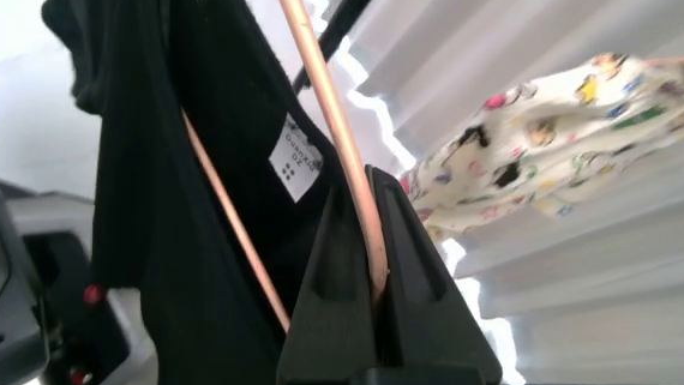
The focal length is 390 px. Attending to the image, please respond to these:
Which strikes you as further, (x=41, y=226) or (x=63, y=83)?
(x=63, y=83)

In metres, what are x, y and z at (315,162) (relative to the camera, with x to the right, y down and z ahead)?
(-0.008, -0.009, 0.121)

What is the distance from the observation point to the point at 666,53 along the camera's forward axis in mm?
851

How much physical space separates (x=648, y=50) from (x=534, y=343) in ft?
3.168

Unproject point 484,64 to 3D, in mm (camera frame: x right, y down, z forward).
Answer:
(450, -407, 1236)

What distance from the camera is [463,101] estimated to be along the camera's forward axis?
1.341 meters

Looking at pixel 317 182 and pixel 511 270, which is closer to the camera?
pixel 317 182

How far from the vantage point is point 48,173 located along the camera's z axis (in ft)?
3.086

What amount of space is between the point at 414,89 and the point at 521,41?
461 mm

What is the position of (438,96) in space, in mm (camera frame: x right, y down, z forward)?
(352, -351, 1426)

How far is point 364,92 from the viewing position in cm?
160.9

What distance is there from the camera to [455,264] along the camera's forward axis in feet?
5.118

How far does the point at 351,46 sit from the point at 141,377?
1.457m

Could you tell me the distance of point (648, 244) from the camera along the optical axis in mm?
975

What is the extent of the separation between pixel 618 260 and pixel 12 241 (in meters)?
1.259

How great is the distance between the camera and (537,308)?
130.6 cm

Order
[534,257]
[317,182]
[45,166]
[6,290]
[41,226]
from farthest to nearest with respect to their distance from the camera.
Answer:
[534,257], [45,166], [41,226], [6,290], [317,182]

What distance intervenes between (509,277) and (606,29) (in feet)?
2.686

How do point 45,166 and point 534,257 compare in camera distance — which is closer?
point 45,166

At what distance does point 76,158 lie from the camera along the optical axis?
982mm

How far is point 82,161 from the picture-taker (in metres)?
0.987

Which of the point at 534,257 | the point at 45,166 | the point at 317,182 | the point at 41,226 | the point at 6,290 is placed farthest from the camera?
the point at 534,257

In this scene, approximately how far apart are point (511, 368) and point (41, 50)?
1802mm
